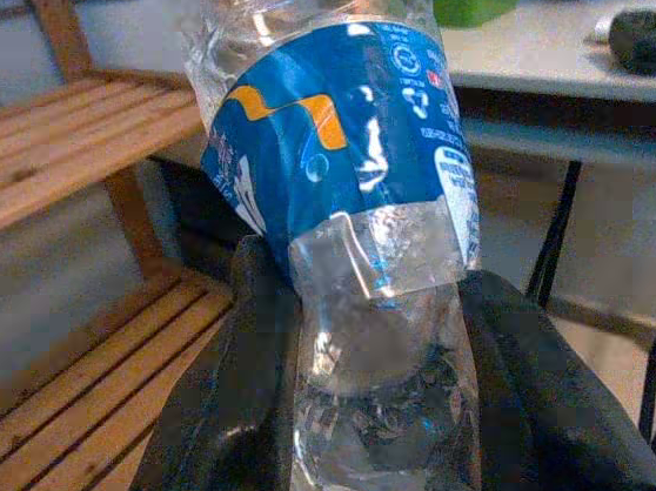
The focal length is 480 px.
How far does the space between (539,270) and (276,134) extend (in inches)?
28.89

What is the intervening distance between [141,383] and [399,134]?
839 millimetres

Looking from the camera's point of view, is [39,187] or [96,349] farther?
[96,349]

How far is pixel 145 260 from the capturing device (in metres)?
1.027

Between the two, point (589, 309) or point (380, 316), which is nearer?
point (380, 316)

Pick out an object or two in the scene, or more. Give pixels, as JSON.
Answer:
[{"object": "clear plastic water bottle", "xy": [333, 190]}]

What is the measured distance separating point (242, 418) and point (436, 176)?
0.051m

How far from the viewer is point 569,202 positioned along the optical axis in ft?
2.489

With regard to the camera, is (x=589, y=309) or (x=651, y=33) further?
(x=589, y=309)

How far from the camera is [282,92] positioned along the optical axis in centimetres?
8.8

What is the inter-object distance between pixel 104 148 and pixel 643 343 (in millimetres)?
977

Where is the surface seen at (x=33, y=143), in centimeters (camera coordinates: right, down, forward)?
(-37.0, -12.8, 60.2)

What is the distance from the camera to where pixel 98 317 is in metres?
0.946

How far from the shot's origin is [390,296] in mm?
84

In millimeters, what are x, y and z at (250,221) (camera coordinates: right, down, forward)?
(-15, -5, 94)

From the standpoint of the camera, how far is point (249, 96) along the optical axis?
93mm

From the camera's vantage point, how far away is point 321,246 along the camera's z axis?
0.082m

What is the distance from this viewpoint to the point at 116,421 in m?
0.758
